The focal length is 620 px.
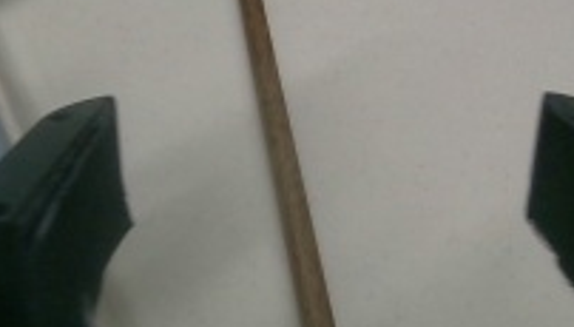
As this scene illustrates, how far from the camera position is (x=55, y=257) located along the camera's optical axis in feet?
0.23

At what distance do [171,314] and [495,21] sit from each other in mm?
129

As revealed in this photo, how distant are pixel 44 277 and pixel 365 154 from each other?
0.331 ft

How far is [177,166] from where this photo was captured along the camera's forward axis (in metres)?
0.14

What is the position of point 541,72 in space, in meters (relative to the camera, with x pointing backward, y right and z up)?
(-0.185, 0.076, 0.027)

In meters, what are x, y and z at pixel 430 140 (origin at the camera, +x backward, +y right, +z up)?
(-0.164, 0.038, 0.006)

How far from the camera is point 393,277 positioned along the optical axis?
14.6 cm

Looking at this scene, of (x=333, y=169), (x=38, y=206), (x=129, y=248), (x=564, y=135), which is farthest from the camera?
(x=333, y=169)

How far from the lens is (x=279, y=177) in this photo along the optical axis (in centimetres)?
14.6

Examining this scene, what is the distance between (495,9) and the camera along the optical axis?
189mm

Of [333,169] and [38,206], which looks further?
[333,169]

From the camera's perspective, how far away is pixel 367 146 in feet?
0.52

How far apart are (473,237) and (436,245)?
1.1 cm

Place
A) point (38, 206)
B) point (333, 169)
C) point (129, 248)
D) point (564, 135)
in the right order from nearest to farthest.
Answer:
point (38, 206), point (564, 135), point (129, 248), point (333, 169)

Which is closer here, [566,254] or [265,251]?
[566,254]

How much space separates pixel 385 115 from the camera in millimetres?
162

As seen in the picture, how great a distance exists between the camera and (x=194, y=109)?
14.6cm

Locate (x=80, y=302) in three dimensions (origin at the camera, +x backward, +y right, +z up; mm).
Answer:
(-78, -26, -17)

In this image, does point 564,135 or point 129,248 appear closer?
point 564,135

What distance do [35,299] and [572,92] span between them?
16.8 centimetres

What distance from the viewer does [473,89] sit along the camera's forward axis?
17.4cm

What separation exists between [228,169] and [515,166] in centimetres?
7.9

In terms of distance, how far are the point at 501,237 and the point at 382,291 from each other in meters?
0.04
